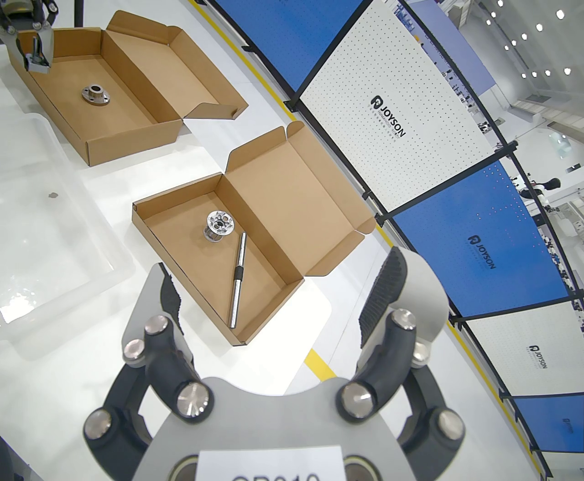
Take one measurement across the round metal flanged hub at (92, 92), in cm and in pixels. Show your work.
Actual size ≈ 5.1 cm
Edges: (86, 87), (105, 104)
Apparent size = √((105 − 86)² + (104 − 87)²) = 25 px
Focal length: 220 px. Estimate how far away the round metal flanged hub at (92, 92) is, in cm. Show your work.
Distance from the camera = focal length × actual size / apparent size = 220 × 5.1 / 25 = 44.9 cm
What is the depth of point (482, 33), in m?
2.927
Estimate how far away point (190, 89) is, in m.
0.569
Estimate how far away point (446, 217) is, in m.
1.753
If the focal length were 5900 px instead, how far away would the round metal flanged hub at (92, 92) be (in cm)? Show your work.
Distance from the camera = focal length × actual size / apparent size = 5900 × 5.1 / 25 = 1203.6 cm
